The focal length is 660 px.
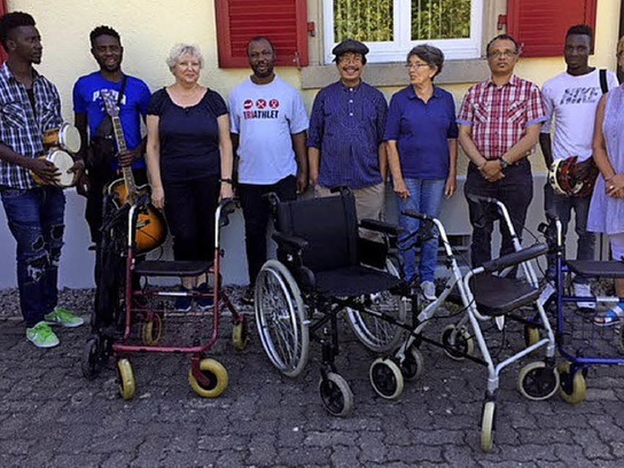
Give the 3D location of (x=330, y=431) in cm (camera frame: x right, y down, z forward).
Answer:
(9, 98, 325)

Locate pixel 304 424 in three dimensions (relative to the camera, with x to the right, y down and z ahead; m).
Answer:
(-0.04, 0.97, 3.33)

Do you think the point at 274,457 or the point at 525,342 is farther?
the point at 525,342

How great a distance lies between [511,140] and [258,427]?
250 cm

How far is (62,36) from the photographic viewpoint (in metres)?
5.14

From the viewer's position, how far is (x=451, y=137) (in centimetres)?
471

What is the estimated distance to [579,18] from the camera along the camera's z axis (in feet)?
16.2

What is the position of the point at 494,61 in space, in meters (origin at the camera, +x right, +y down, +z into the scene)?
(1.21, -1.14, 4.31)

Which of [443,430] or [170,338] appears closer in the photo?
[443,430]

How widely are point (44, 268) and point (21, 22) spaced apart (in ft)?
5.16

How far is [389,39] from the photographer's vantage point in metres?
5.32

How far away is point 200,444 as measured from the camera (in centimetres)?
319

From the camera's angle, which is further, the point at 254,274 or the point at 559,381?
the point at 254,274

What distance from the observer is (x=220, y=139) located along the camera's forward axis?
4621 millimetres

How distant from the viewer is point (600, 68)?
16.3 ft

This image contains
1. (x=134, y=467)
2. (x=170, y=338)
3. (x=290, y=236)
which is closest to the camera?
(x=134, y=467)

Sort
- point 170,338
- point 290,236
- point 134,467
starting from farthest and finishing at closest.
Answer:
point 170,338, point 290,236, point 134,467

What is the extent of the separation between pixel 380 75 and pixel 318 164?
3.03ft

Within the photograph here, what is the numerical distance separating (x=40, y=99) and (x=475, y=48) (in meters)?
3.26

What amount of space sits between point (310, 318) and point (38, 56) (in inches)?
93.1

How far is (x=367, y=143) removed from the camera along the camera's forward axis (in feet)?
15.3

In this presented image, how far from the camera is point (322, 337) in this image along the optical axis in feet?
14.2

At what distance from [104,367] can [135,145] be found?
63.6 inches
